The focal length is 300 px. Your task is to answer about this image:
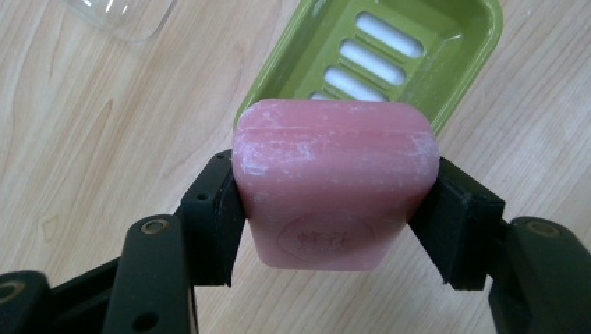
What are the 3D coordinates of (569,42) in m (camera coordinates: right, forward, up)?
(0.153, 0.168, 0.070)

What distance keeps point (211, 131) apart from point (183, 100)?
2.7 cm

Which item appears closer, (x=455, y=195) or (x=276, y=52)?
(x=455, y=195)

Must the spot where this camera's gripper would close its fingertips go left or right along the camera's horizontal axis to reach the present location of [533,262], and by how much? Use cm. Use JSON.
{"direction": "right", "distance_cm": 3.6}

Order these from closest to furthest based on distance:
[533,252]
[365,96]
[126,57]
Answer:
[533,252] → [365,96] → [126,57]

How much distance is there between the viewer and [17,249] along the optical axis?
21.7 centimetres

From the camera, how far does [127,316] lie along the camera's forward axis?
0.047 meters

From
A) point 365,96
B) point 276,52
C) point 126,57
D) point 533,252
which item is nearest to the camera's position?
point 533,252

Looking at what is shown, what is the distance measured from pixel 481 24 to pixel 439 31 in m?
0.020

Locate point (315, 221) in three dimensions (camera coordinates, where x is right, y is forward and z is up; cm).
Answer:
(0.6, 8.7, -1.6)

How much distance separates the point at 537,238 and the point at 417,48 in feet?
0.419

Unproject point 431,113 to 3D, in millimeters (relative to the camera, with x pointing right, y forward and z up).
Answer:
(68, 150, 27)

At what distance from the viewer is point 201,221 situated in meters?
0.071

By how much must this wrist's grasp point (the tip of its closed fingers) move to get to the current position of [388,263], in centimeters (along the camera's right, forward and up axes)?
(4.8, 7.5, -5.3)

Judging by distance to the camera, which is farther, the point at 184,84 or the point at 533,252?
the point at 184,84

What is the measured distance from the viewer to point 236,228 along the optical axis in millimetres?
85

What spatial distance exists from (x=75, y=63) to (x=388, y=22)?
20.0 cm

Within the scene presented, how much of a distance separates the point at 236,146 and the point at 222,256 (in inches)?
1.10

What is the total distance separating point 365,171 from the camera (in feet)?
0.250

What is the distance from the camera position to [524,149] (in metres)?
0.175

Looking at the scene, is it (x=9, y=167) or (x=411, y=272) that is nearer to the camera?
(x=411, y=272)

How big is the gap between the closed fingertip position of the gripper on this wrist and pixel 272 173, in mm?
40

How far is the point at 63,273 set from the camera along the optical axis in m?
0.214

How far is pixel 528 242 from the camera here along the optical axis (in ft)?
0.208

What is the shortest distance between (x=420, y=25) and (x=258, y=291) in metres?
0.186

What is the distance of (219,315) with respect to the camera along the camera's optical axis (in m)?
0.204

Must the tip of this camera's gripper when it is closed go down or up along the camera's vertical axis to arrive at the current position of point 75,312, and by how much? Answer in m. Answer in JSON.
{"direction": "down", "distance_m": 0.022}
